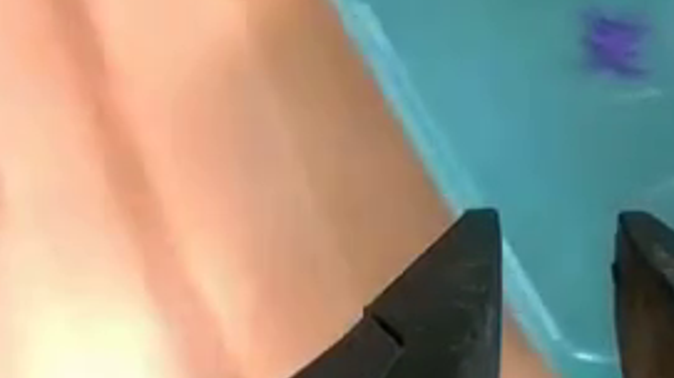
<question>What's the range from the camera to pixel column 438, row 75? Roughly is fine.</question>
<answer>273 mm.</answer>
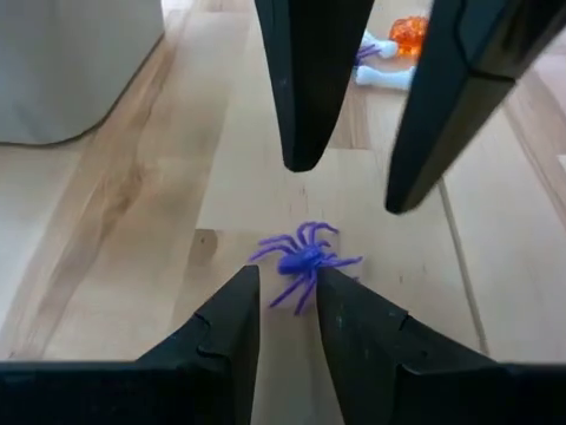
<question>What's the range from the camera to pixel column 130, row 358? Roughly is fine.</question>
<answer>102 mm.</answer>
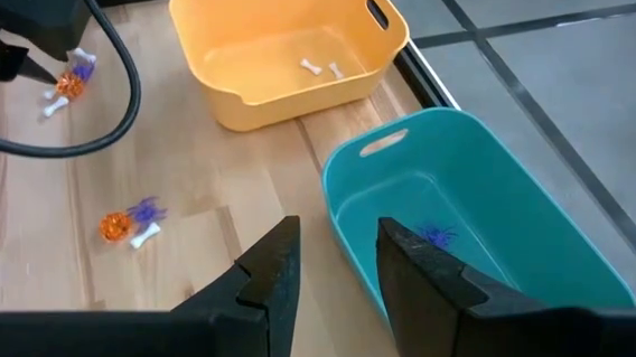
<question>What's the range from the camera to pixel column 484, row 63? Roughly is fine.</question>
<answer>1692 mm.</answer>
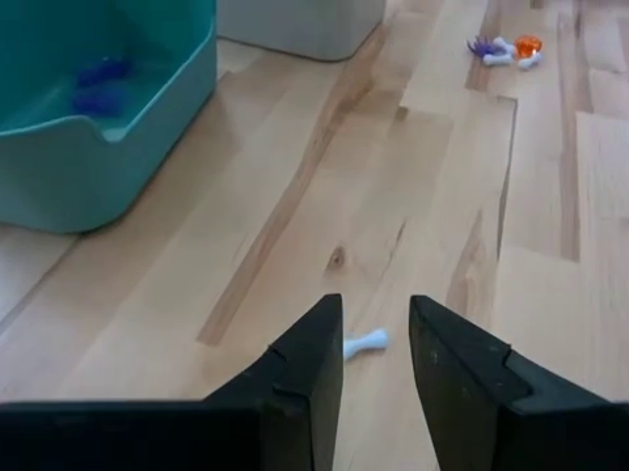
<question>What's the range from the camera to pixel column 545, row 289? Roughly is fine.</question>
<answer>214 mm.</answer>
